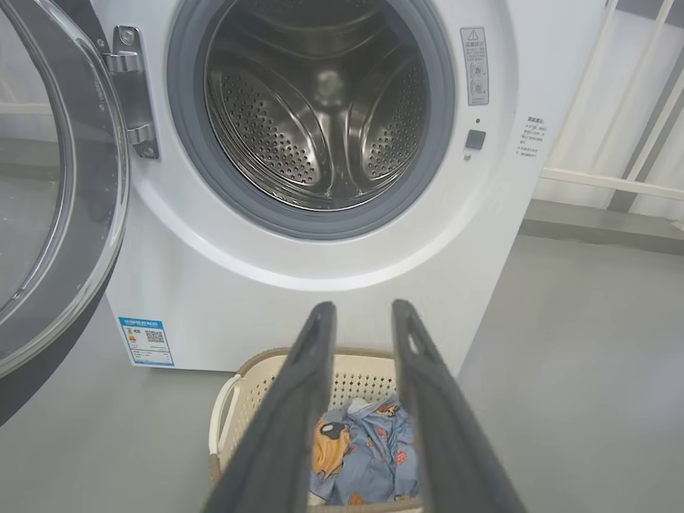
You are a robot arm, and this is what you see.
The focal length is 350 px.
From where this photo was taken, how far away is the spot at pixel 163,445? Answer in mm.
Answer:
Roughly 523 mm from the viewpoint.
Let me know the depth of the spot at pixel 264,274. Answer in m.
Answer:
About 0.516 m from the camera.
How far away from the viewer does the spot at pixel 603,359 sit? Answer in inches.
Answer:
It's roughly 29.0 in from the lens.
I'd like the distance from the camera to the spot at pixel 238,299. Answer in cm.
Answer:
Somewhere near 52.7 cm.
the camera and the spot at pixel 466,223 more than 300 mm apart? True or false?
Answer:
True.
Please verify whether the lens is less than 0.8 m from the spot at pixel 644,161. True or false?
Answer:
False.
